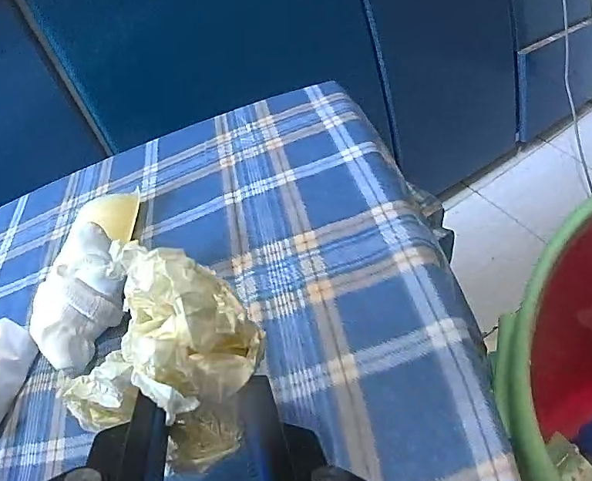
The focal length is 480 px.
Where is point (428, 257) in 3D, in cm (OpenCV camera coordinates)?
(6.8, 0.8, 23.5)

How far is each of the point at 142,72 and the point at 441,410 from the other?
1.886 feet

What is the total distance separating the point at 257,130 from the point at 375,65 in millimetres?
478

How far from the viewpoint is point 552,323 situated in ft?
0.851

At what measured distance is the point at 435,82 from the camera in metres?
0.851

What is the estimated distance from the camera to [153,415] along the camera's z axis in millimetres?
95

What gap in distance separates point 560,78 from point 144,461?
1.266m

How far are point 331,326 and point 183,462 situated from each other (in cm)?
11.9

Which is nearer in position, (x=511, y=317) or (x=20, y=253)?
(x=511, y=317)

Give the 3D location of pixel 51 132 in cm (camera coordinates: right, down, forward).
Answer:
(-32.7, -15.3, 57.1)

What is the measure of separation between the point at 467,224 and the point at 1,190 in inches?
35.46

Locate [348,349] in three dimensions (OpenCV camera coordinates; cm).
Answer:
(2.4, 4.8, 20.8)

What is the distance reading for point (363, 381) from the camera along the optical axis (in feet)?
0.639

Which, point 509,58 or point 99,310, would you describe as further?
point 509,58

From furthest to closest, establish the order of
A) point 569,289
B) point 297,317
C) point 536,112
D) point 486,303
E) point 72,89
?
1. point 536,112
2. point 486,303
3. point 72,89
4. point 569,289
5. point 297,317

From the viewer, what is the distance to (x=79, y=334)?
0.779ft

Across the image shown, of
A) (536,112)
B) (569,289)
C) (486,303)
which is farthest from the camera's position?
(536,112)

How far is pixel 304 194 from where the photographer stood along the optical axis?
0.298 meters

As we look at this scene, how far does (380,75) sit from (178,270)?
0.752 meters

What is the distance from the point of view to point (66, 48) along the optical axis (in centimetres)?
52.2

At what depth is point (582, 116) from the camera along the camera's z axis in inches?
45.00

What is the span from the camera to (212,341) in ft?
0.332

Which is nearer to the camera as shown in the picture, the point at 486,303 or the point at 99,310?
the point at 99,310
